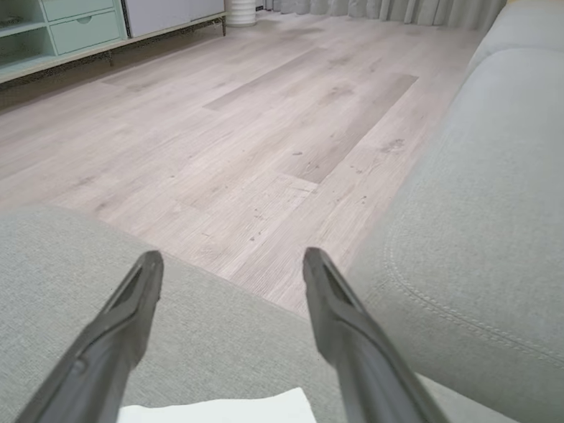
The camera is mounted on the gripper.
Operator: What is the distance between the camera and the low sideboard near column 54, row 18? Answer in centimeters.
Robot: 156.0 cm.
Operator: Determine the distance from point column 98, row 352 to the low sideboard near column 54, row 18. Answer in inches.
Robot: 80.4 in.
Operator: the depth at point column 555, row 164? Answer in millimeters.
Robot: 548 mm.
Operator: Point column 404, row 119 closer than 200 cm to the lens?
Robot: Yes.
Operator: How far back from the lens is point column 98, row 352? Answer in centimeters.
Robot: 6.6 cm.
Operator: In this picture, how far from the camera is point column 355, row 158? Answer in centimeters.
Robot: 128.2 cm.
